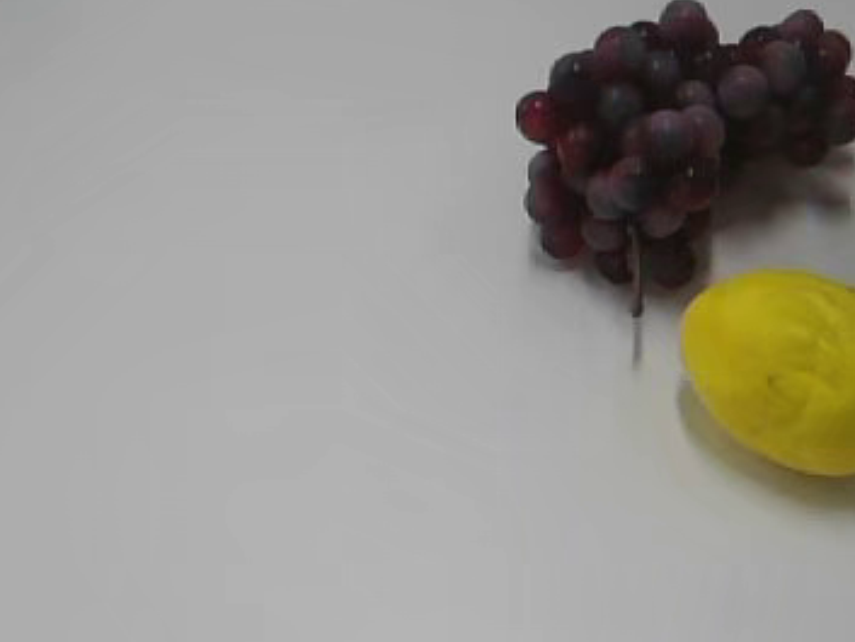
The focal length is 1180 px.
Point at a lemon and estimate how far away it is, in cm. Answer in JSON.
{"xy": [807, 371], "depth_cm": 37.8}
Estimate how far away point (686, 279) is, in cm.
46.5
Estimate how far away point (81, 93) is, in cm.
55.7
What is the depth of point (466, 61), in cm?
56.3
